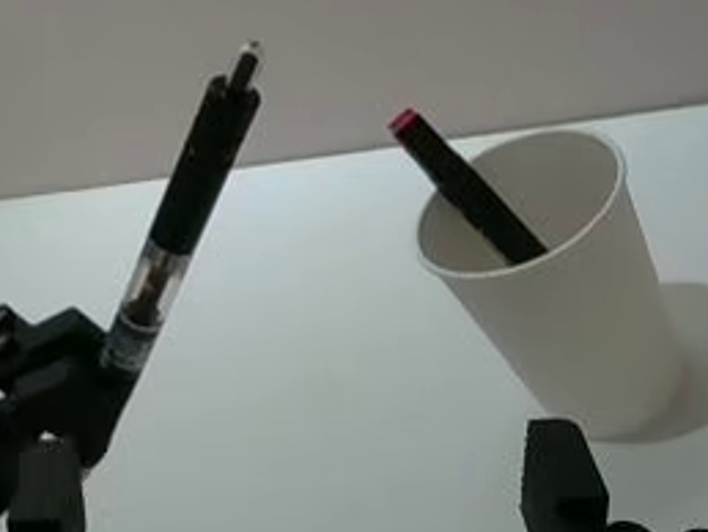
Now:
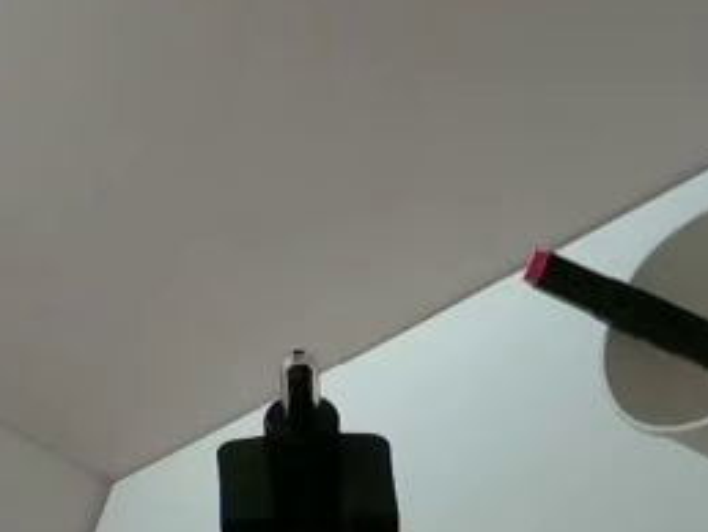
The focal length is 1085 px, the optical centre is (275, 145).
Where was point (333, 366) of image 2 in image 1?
hidden
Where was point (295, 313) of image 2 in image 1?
[164, 112]
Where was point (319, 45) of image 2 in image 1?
out of view
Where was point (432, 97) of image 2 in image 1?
out of view
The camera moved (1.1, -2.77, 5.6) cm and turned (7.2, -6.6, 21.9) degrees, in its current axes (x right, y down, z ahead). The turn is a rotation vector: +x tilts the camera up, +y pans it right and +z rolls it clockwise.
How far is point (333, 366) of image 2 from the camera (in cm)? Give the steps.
Same point in image 1: hidden, so can't triangulate
Estimated depth ≈ 80.3 cm
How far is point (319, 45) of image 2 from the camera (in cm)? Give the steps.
Same point in image 1: out of view, so can't triangulate
Estimated depth ≈ 58.6 cm
